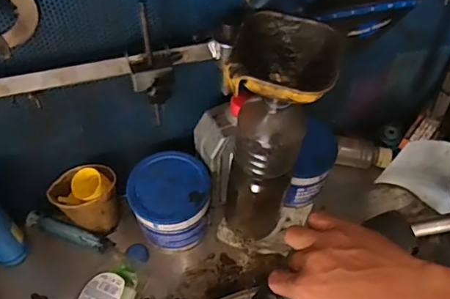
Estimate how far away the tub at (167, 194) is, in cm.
64.0
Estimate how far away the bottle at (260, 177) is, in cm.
58.0
